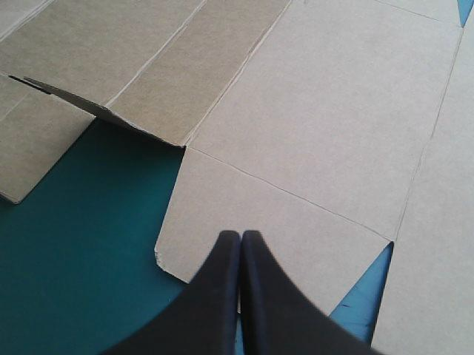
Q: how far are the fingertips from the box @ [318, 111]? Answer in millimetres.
It measures 243 millimetres.
